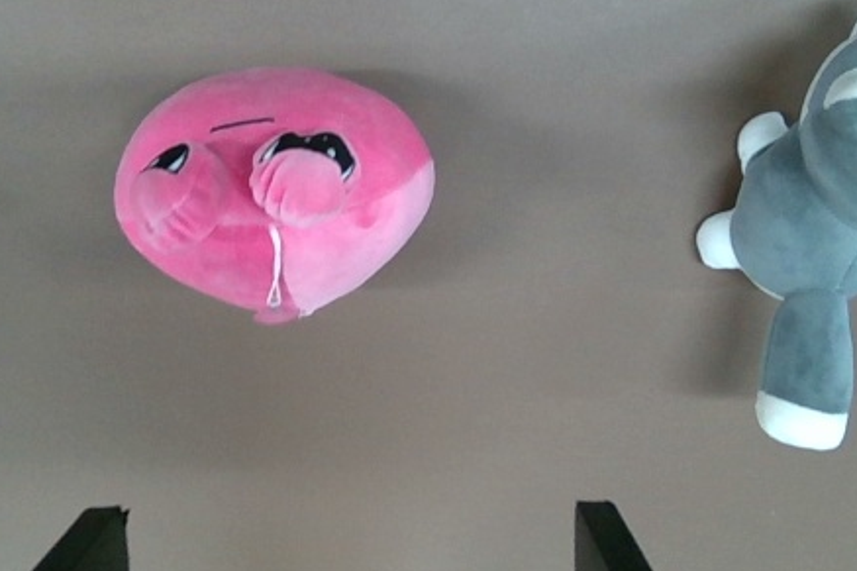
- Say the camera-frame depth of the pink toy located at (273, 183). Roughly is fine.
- Close to 35 centimeters.
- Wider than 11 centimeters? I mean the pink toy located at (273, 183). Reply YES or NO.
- YES
